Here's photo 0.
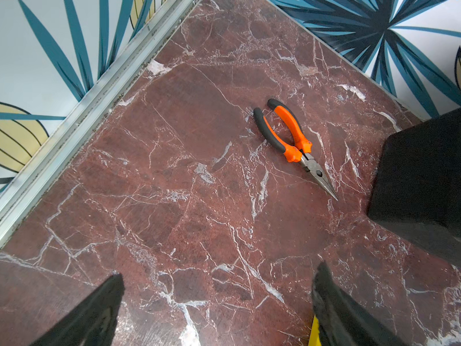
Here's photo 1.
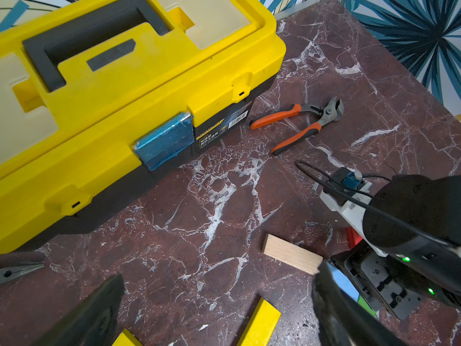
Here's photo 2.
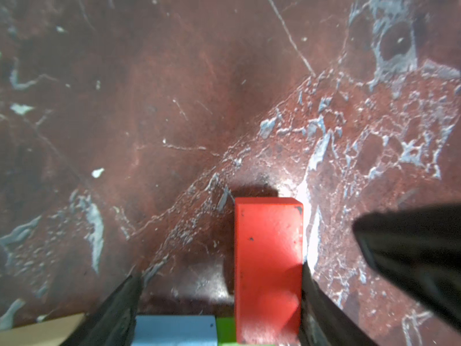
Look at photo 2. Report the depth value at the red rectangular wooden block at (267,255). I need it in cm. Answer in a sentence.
The range from the camera to the red rectangular wooden block at (267,255) is 8.6 centimeters.
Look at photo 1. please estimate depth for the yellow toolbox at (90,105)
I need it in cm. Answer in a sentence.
The camera sees the yellow toolbox at (90,105) at a depth of 15.8 centimeters.
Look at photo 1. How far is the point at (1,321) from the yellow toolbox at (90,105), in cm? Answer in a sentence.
A straight line from the point at (1,321) to the yellow toolbox at (90,105) would be 32.1 centimeters long.
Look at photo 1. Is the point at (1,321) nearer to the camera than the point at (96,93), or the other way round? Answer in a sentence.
Of the point at (96,93) and the point at (1,321), the shallower in depth is the point at (96,93).
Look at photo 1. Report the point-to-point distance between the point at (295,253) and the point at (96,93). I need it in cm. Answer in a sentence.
A straight line from the point at (295,253) to the point at (96,93) would be 32.0 centimeters long.
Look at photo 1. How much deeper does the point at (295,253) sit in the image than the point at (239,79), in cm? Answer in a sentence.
Seen from the camera, the point at (295,253) lies further off than the point at (239,79) by about 9.0 centimeters.
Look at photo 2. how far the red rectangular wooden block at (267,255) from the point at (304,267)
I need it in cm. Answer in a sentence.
The 3D distance between the red rectangular wooden block at (267,255) and the point at (304,267) comes to 1.8 centimeters.
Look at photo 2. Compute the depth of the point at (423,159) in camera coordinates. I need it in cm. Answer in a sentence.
Measured from the camera, the point at (423,159) is 12.3 centimeters away.
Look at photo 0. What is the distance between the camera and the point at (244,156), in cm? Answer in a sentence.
The camera is separated from the point at (244,156) by 27.7 centimeters.
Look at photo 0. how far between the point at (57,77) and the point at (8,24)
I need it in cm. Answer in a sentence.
The distance from the point at (57,77) to the point at (8,24) is 7.2 centimeters.
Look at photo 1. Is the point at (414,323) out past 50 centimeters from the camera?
no
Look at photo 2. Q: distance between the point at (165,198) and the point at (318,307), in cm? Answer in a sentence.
The real-world distance between the point at (165,198) and the point at (318,307) is approximately 7.7 centimeters.
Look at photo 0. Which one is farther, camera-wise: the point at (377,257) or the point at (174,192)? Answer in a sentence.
Of the point at (377,257) and the point at (174,192), the one with the larger depth is the point at (377,257).
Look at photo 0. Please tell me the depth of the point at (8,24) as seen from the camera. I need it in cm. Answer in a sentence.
In camera coordinates, the point at (8,24) has a depth of 15.5 centimeters.
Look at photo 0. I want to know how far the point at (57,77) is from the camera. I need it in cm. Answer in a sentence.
The point at (57,77) lies at roughly 22.4 centimeters from the camera.
